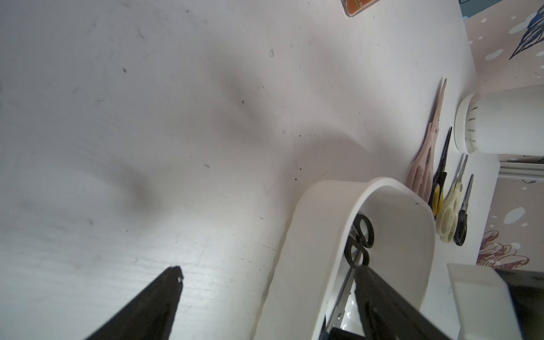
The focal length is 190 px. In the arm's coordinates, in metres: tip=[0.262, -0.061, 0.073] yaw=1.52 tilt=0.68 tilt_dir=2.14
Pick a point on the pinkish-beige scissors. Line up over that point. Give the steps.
Pinkish-beige scissors: at (420, 172)
Where the gripper would land: (224, 229)
Offset right in the picture ≈ 0.320 m
Offset up in the picture ≈ 0.020 m
Picture right, in the arm's axes = (cos(yaw), sin(yaw)) = (cos(1.52), sin(1.52)) = (0.051, 0.999)
Picture up, in the arm's axes = (-sin(yaw), cos(yaw)) = (-0.999, 0.051)
Move = offset right · picture right + offset up · picture up = 0.320 · (0.051, 0.999) + 0.020 · (-0.999, 0.051) = (-0.004, 0.321) m
Goal = tip + move = (0.262, -0.061) + (-0.004, 0.321) = (0.258, 0.260) m
Distance to move = √((-0.004)² + 0.321²) = 0.321 m
Already lined up (within 0.02 m)? 0.321 ≥ 0.02, so no
